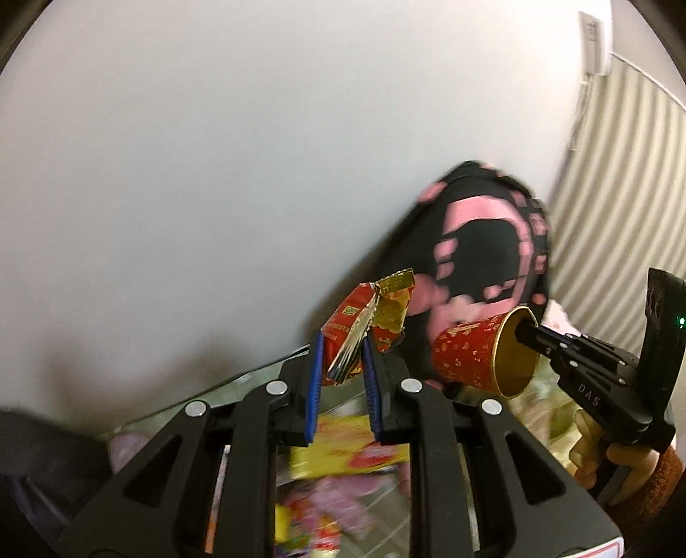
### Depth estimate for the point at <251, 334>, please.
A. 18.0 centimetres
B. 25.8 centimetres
B.

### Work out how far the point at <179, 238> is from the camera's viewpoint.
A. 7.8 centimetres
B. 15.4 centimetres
B.

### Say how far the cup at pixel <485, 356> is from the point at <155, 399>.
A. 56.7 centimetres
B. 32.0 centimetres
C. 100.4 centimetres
B.

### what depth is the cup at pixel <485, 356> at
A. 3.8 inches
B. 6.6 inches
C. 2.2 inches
B.

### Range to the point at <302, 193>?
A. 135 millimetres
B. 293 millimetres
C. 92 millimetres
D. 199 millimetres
D.

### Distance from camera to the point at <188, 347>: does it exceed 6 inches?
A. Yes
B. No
A.

